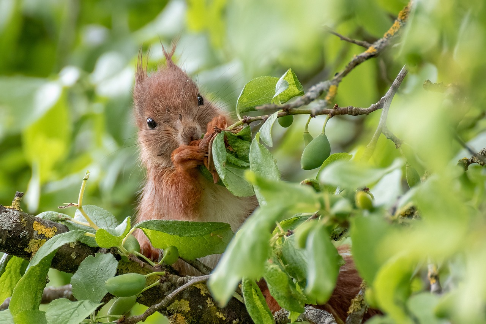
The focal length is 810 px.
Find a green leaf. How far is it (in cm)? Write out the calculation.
Pixel: (245, 253)
Opposite edges: (215, 299), (276, 205)
Size in pixels = √((276 - 215)² + (299 - 205)²) = 112 px
Physical size ≈ 4.5 cm
Depth = focal length × physical size / size in pixels = 810 × 4.5 / 112 = 32.5 cm
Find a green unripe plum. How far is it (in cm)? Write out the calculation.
Pixel: (126, 284)
Opposite edges: (106, 287), (146, 280)
Size in pixels = √((146 - 106)² + (287 - 280)²) = 41 px
Physical size ≈ 2.3 cm
Depth = focal length × physical size / size in pixels = 810 × 2.3 / 41 = 45.4 cm
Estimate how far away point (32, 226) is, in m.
0.529
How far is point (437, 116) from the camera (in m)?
0.293
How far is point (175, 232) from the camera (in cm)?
50.2
